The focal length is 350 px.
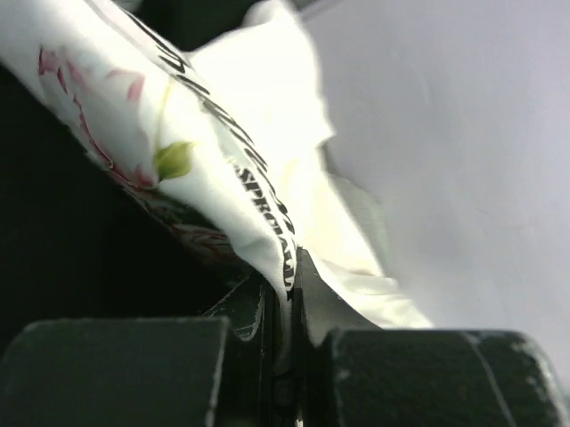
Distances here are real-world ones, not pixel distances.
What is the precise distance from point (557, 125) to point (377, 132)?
0.244 meters

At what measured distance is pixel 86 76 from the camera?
97 millimetres

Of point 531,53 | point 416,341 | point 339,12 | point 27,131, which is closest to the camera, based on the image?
point 416,341

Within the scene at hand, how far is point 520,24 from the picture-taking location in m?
0.434

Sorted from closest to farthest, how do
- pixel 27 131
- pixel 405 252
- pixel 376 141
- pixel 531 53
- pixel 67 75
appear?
pixel 67 75
pixel 27 131
pixel 531 53
pixel 376 141
pixel 405 252

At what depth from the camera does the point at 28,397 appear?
30 millimetres

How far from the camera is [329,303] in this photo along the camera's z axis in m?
0.089

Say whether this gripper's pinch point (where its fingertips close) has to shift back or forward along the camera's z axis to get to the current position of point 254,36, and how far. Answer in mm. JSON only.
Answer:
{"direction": "forward", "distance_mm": 45}

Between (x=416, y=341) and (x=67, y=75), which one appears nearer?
(x=416, y=341)

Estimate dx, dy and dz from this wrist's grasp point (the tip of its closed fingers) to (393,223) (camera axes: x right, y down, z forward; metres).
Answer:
(0.192, -0.003, 0.495)

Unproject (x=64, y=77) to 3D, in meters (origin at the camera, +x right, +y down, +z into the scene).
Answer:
(-0.065, -0.040, 0.099)

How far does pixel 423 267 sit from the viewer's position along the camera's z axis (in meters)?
0.662

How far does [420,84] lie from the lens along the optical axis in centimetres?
51.4

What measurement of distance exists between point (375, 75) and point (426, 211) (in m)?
0.244

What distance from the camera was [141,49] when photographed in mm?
106

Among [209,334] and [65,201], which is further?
[65,201]

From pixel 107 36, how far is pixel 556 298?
714mm

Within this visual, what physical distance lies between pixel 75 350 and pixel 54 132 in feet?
0.417

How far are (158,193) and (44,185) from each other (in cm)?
5.2

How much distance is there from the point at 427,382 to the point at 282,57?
0.680 feet

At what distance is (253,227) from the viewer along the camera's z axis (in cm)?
10.2

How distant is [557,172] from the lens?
492mm

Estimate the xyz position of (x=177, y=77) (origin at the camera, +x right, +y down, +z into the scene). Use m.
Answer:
(-0.035, -0.043, 0.108)

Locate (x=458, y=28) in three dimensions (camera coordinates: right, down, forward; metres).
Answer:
(0.225, -0.251, 0.463)

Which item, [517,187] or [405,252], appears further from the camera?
[405,252]

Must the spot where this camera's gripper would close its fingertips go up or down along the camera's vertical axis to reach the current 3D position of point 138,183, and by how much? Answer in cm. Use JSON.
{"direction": "up", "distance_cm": 2.8}

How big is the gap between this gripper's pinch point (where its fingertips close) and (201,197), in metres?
0.059
